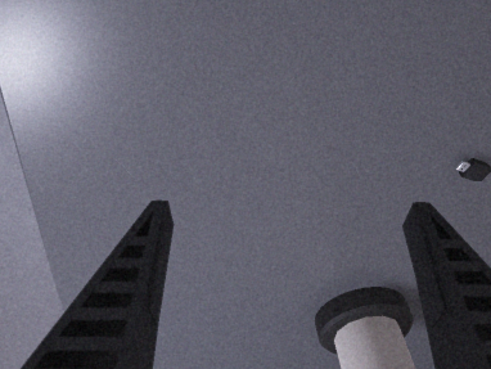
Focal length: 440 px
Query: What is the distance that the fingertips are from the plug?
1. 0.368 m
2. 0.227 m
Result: 2. 0.227 m
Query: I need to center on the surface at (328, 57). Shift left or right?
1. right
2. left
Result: 1. right
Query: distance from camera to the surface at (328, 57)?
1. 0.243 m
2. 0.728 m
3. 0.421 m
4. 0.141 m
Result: 1. 0.243 m
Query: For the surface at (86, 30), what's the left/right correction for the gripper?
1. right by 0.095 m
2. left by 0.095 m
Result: 2. left by 0.095 m
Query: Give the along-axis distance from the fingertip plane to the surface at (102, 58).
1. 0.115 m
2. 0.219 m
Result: 1. 0.115 m
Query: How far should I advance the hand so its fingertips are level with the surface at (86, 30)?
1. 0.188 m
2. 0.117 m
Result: 2. 0.117 m
